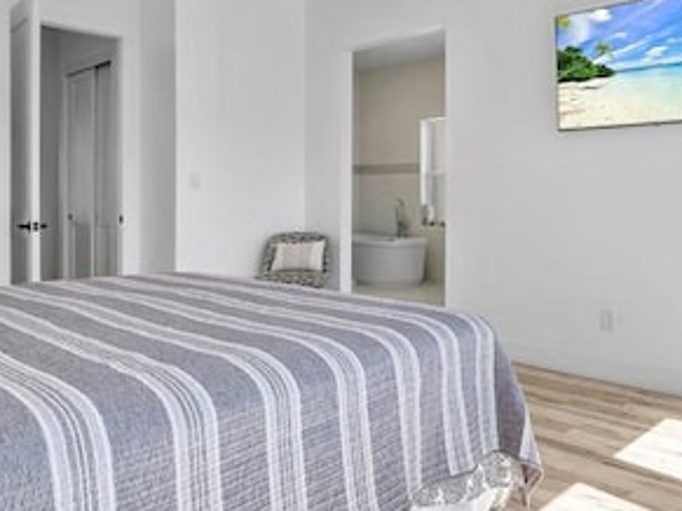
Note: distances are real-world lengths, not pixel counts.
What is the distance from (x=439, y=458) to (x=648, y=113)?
2.32m

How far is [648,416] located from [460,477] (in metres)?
1.57

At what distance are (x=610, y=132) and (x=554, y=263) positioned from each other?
83 cm

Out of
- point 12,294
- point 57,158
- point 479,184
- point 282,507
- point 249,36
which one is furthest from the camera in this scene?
point 57,158

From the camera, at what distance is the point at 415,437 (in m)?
1.61

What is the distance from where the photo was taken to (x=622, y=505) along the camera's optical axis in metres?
2.06

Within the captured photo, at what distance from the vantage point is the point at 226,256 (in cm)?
495

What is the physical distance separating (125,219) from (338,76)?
6.25ft

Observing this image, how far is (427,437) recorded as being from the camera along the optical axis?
64.7 inches

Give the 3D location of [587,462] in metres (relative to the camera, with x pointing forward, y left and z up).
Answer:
(2.40, -0.94, -0.78)

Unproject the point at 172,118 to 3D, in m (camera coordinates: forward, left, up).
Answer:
(4.58, 1.13, 0.97)

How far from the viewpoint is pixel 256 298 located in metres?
2.19

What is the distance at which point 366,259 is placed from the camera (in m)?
7.24

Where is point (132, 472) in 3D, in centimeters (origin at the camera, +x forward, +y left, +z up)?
(114, 32, -34)

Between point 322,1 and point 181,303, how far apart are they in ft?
12.2

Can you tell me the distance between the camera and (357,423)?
1478 mm

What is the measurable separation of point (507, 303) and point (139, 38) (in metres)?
3.31

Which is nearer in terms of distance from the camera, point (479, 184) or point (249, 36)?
point (479, 184)

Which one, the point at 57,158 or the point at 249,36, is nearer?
the point at 249,36

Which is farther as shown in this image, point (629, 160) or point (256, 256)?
point (256, 256)

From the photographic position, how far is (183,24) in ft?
14.9

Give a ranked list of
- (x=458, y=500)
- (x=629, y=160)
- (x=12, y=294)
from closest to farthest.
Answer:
(x=458, y=500)
(x=12, y=294)
(x=629, y=160)

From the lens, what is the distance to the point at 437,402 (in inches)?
65.9
